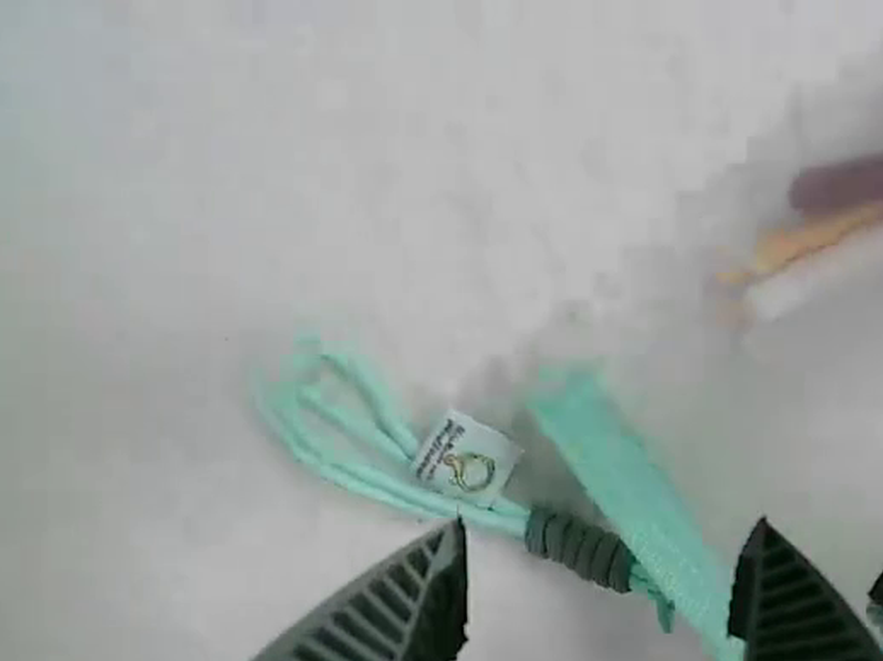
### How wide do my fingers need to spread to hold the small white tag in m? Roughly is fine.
0.03

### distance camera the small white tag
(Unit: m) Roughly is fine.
0.25

